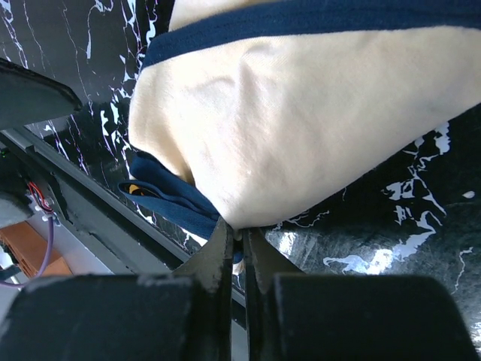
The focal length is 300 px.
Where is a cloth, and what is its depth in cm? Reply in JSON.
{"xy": [269, 103], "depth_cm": 9.1}
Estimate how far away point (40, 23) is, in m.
0.189
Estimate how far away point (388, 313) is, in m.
0.032
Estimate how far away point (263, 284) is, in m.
0.067
